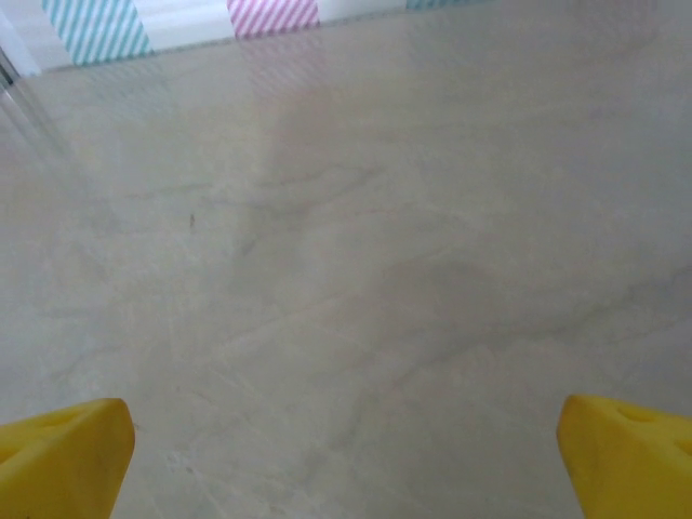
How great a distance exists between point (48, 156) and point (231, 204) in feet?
0.554

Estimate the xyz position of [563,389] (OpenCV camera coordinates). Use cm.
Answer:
(7.2, 4.2, 13.6)

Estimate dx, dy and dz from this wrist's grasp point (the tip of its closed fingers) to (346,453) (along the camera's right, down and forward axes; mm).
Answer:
(1, 25, 39)

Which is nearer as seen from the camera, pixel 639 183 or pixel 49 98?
pixel 639 183

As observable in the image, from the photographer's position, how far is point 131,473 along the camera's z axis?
137mm

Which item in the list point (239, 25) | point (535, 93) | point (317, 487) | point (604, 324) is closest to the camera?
point (317, 487)

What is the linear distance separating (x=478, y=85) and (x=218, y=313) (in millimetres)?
222

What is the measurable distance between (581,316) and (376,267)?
0.079 metres

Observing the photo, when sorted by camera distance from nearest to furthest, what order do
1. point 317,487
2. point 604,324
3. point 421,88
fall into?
point 317,487, point 604,324, point 421,88

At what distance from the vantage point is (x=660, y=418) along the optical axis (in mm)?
77

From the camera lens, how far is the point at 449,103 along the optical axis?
0.268 meters

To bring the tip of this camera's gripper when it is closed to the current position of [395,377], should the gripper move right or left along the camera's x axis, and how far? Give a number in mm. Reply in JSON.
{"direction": "right", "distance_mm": 18}

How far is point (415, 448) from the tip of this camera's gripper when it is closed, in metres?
0.049

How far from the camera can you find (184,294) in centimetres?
18.7

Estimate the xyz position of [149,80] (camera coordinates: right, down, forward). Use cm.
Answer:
(-16.5, -15.7, 36.6)

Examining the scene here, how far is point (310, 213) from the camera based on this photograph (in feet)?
0.699

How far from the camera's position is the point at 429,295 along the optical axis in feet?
0.552

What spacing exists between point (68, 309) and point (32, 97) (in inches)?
11.61

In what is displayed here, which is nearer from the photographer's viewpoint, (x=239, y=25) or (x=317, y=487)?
(x=317, y=487)

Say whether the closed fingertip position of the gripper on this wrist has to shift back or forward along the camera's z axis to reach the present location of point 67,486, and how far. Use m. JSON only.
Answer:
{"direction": "back", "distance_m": 0.019}

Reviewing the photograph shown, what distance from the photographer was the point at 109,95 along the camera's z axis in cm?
35.6

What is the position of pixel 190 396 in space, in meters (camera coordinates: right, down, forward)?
(-0.054, 0.049, 0.152)

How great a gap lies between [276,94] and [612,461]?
300mm

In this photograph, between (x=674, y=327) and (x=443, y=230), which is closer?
(x=674, y=327)

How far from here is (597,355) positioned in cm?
14.2

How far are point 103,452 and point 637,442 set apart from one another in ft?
0.323

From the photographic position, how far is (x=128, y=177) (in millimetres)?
260
